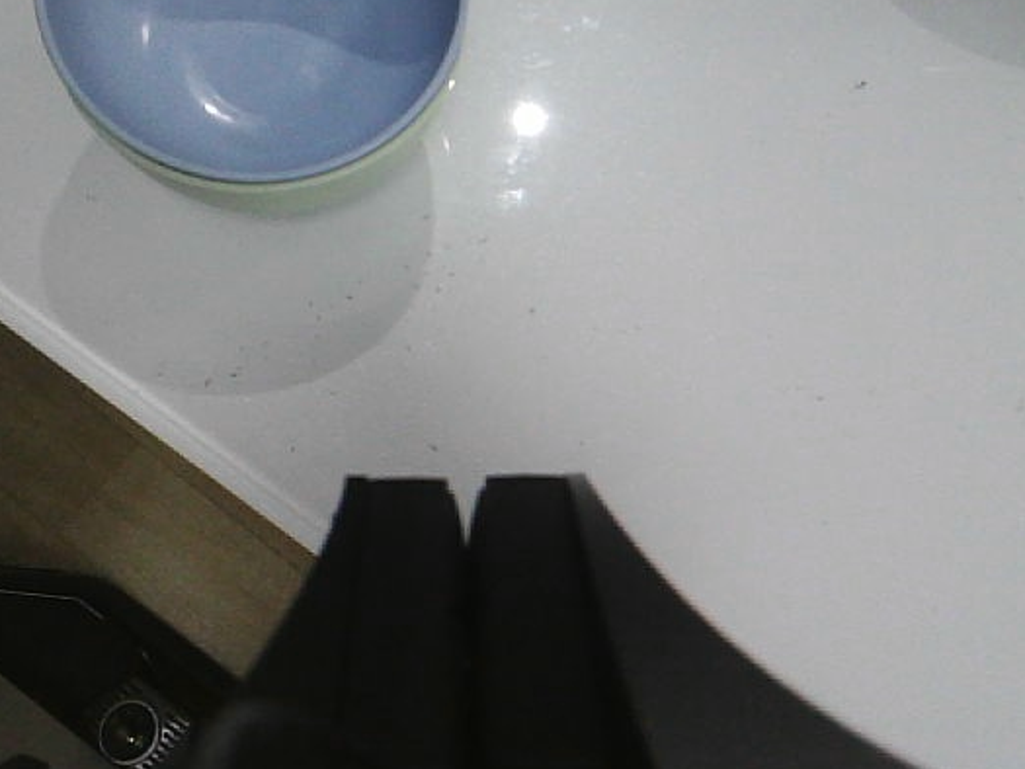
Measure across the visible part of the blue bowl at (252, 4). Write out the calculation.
Physical size ≈ 13.1 cm
Opposite edges: (38, 13), (463, 13)
Apparent size = 463 - 38 = 425 px
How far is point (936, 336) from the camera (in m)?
0.35
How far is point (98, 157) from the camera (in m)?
0.36
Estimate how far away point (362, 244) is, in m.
0.35
